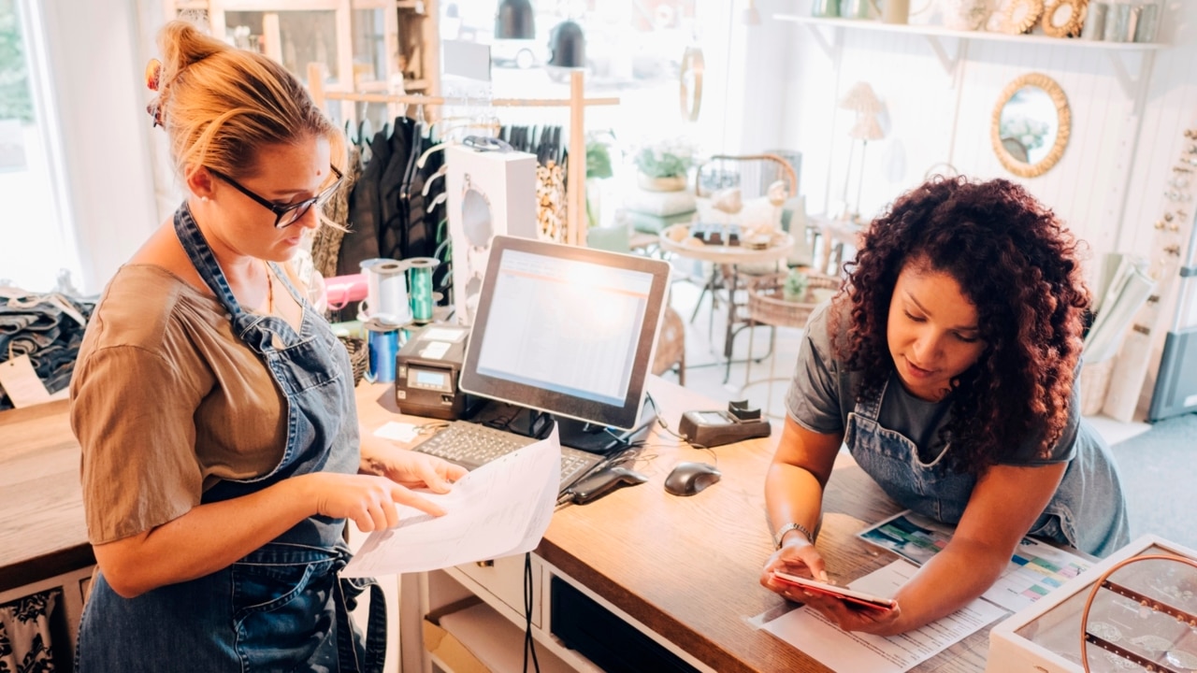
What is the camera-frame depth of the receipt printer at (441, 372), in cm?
202.1
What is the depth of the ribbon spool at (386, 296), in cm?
229.9
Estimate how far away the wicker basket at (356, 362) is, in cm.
224.2
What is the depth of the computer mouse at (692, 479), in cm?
173.8
